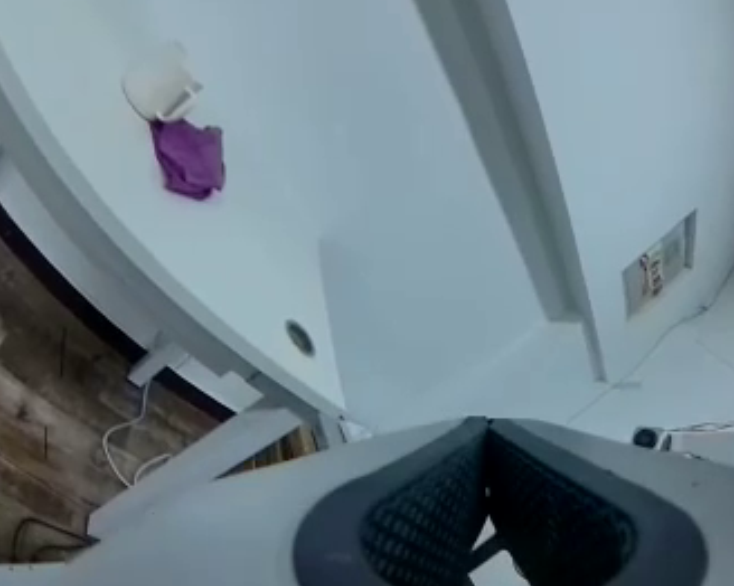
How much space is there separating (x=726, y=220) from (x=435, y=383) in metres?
1.83

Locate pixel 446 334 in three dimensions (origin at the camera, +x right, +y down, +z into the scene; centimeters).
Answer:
(29.3, 16.1, 126.6)

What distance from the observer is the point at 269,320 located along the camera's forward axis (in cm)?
48.2

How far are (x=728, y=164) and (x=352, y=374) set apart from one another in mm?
1988

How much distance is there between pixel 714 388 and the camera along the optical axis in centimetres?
120.3

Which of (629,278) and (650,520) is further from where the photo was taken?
(629,278)

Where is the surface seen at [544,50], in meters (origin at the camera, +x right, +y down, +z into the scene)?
(0.407, -0.613, 0.634)

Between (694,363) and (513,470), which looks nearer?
(513,470)

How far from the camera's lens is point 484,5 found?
0.64 meters

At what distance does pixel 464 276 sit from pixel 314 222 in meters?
0.53

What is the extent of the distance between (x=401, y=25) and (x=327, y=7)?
0.18 meters

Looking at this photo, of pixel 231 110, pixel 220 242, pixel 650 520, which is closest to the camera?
pixel 650 520

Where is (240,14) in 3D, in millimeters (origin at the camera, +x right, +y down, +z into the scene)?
(-329, -600, 638)

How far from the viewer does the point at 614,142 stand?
2.624ft

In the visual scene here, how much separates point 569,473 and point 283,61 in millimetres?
899

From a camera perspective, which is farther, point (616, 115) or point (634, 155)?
point (634, 155)

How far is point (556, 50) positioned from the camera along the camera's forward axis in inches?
25.02

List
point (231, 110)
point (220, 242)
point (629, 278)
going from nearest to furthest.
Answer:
point (220, 242) < point (231, 110) < point (629, 278)

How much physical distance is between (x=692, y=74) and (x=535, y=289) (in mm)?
1071

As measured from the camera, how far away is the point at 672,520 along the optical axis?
0.134 ft

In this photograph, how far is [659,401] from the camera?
4.505 feet

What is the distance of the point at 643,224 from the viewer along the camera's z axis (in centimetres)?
100.9

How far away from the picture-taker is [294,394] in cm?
49.0
